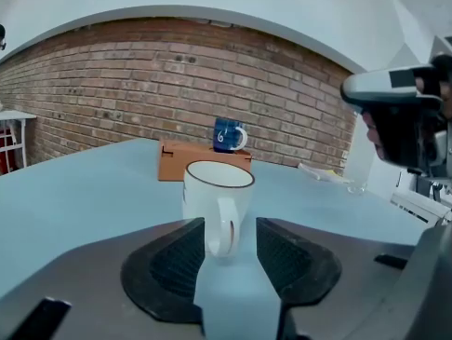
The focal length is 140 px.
Quick check: width of the blue cup, in inches?
about 3.4 in

Distance of the orange box from the lens, in inches?
about 12.4 in

Length of the straight line joining the orange box at (x=200, y=155) and the blue cup at (x=229, y=136), in inches?
about 3.5 in

